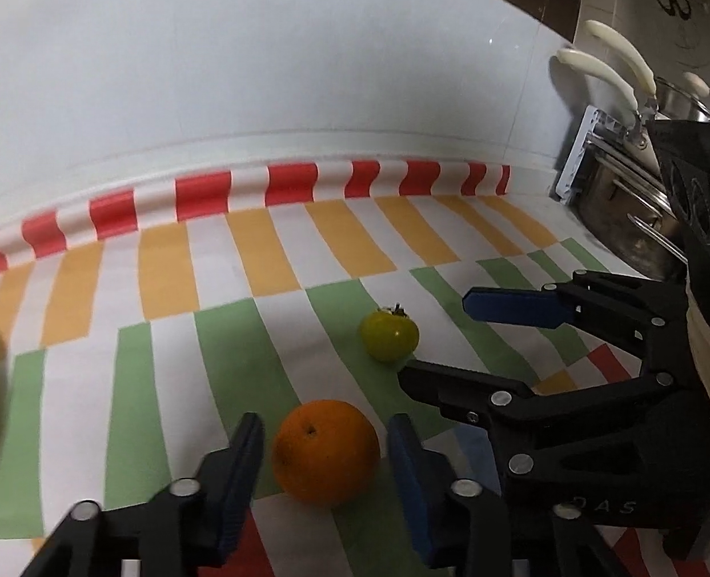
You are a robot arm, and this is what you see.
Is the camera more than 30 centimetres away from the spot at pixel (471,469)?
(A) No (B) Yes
A
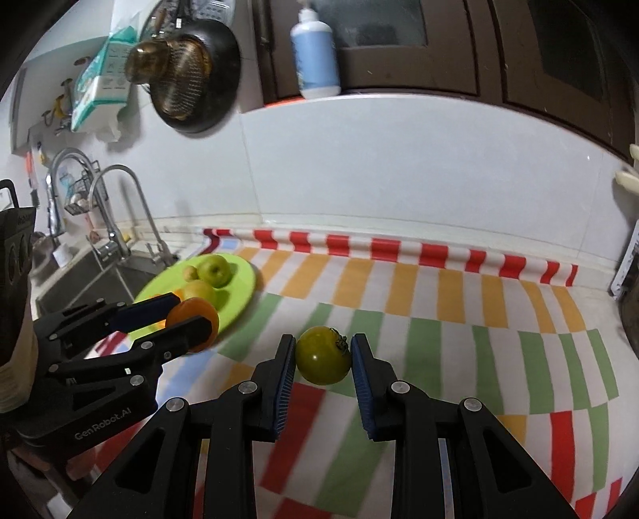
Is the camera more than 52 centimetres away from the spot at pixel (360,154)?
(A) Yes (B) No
B
